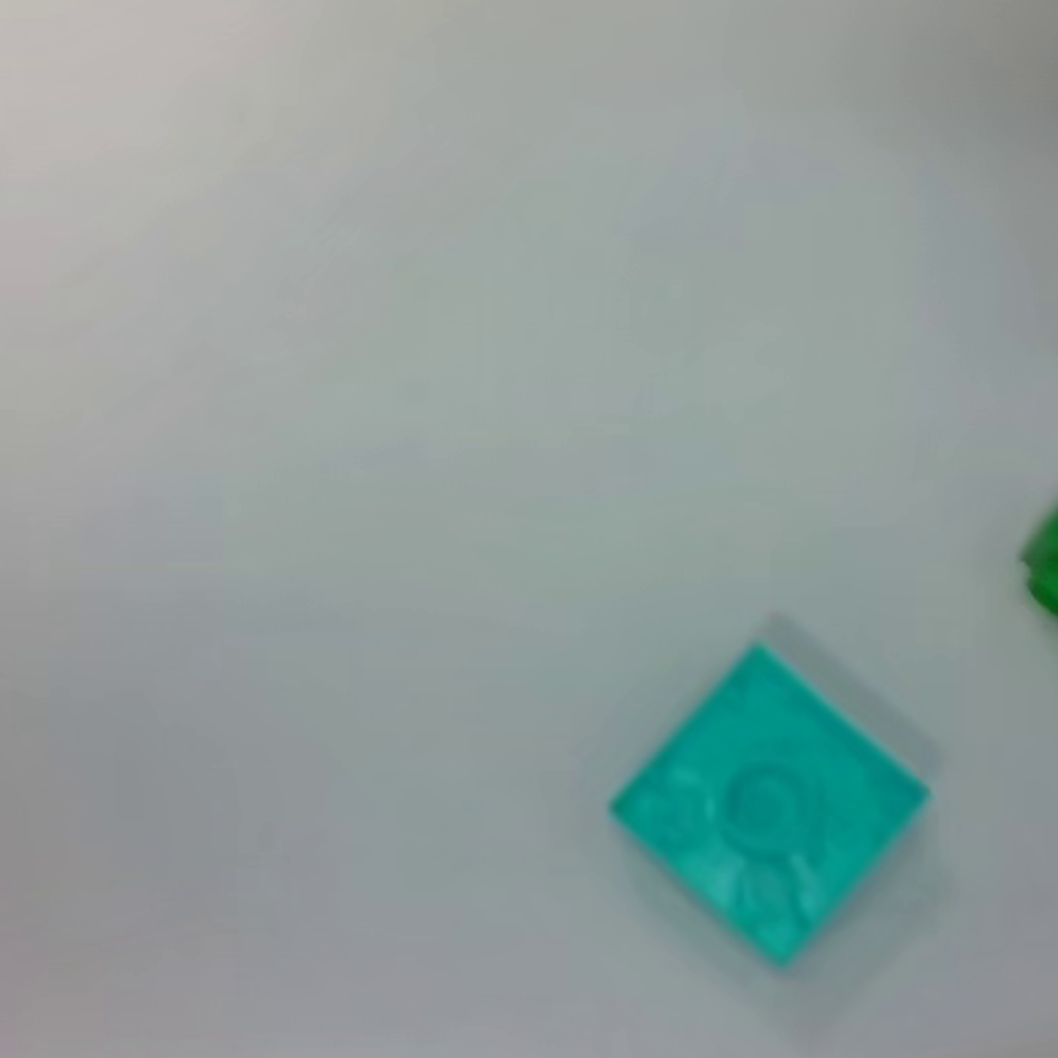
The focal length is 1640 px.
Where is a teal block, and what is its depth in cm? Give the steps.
Location: (771, 801)
Edges: (683, 728), (857, 883)
Apparent span = √((857 − 683)² + (883 − 728)²) = 233 px
Actual span ≈ 3.2 cm
Depth = focal length × actual span / apparent span = 1640 × 3.2 / 233 = 22.5 cm
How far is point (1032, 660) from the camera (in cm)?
23.7
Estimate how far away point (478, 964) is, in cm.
22.9
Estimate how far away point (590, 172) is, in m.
0.260
